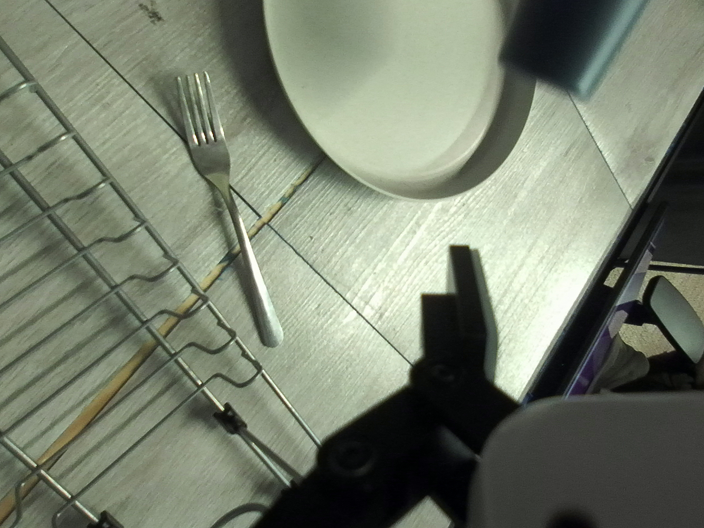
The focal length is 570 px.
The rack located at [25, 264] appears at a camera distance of 328 millimetres.
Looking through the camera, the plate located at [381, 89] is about 433 millimetres away.
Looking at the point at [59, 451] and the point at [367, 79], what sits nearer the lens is the point at [59, 451].
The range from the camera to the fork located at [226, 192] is 379 millimetres.
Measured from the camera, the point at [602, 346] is 568 millimetres away.
